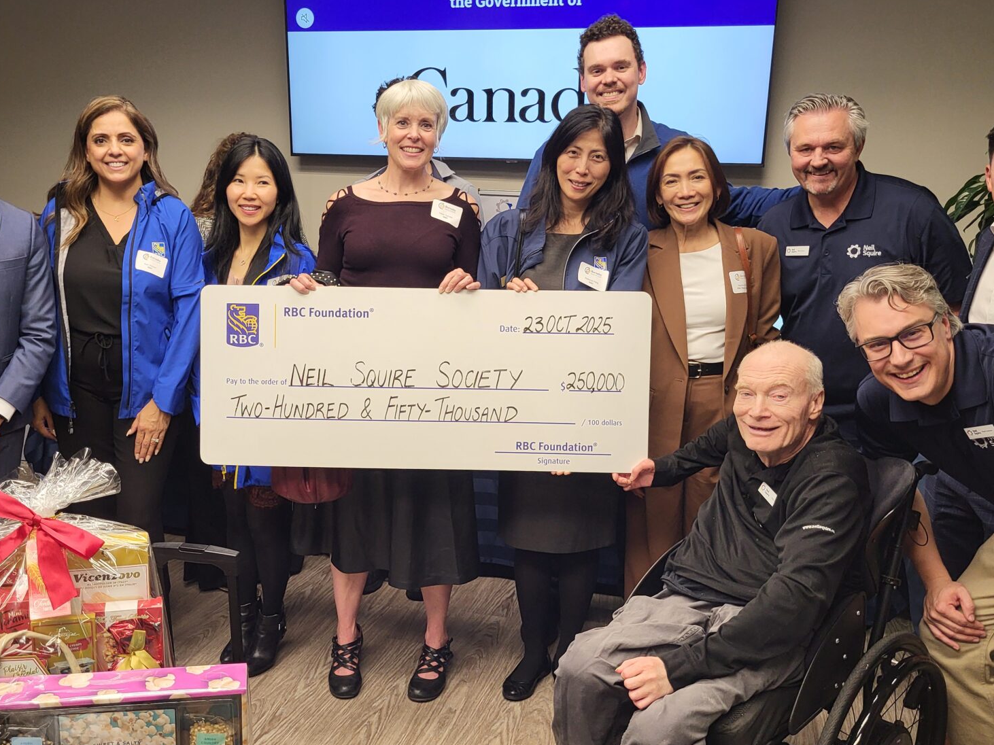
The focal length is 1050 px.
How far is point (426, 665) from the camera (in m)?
3.09
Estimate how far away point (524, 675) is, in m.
2.97
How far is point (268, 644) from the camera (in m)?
3.20
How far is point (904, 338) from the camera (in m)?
1.95
